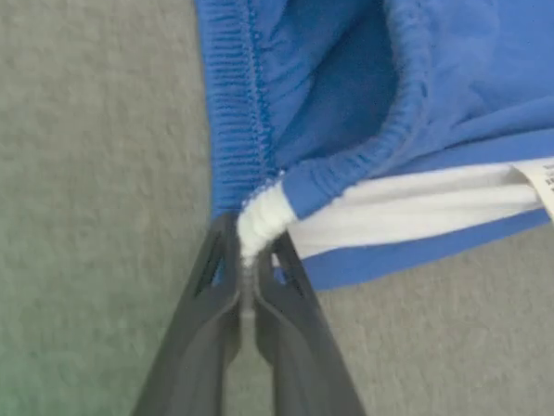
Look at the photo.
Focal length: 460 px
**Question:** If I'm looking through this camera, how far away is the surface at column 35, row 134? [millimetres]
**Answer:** 97 mm

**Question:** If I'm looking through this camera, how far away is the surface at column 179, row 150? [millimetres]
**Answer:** 116 mm

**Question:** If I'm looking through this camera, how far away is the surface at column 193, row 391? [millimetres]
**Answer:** 64 mm

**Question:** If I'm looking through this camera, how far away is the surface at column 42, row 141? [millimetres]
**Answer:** 98 mm

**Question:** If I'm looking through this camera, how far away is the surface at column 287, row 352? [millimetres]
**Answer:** 71 mm

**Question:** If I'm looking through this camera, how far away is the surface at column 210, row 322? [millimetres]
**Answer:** 74 mm

